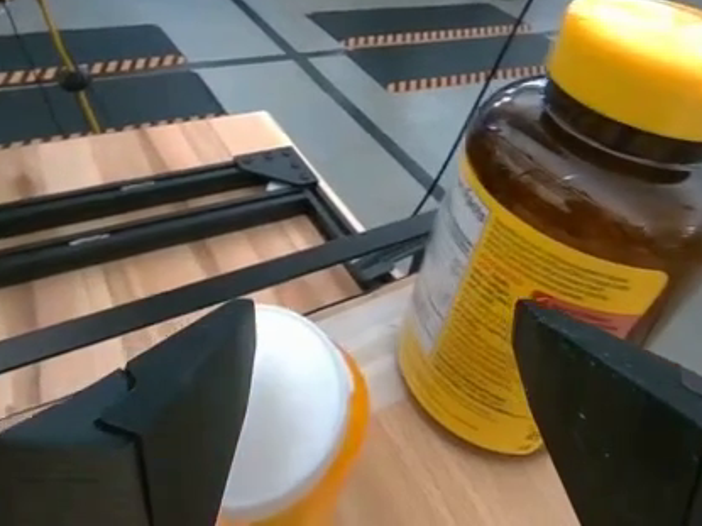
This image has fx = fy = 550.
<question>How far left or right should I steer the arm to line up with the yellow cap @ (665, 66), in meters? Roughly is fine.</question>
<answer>0.06 meters right.</answer>
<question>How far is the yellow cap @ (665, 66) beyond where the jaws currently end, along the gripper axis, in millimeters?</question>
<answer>19 millimeters.</answer>
